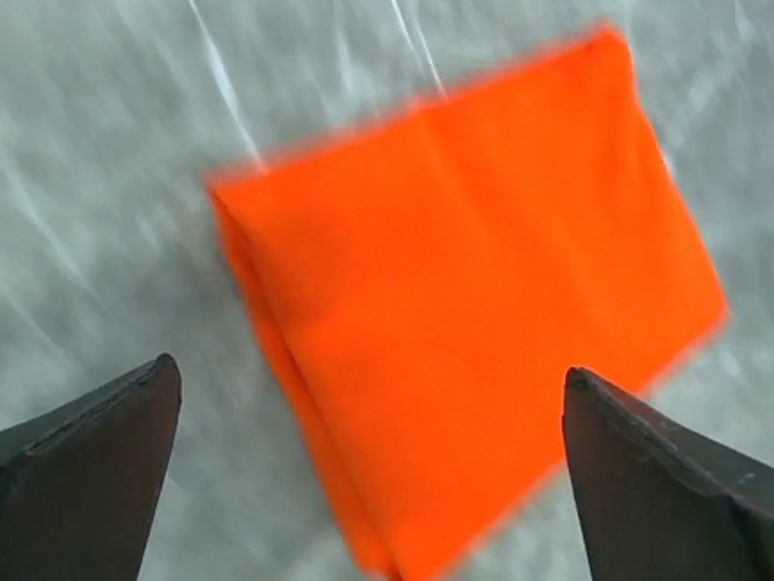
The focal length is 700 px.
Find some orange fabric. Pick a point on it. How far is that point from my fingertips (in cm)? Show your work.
Where the fingertips would meet: pixel (369, 379), depth ≈ 14.9 cm
Orange fabric: pixel (493, 239), depth ≈ 34.8 cm
Ahead = object depth - fingertip depth = 34.8 - 14.9 = 19.9 cm
Right of the fingertips ≈ 5.4 cm
Down from the fingertips ≈ -4.6 cm
Distance = sqrt(ahead^2 + right^2 + down^2) = sqrt(19.9^2 + 5.4^2 + (-4.6)^2) = 21.1 cm
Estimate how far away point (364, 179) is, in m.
0.316
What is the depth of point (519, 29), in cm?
37.9
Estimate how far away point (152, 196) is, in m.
0.276
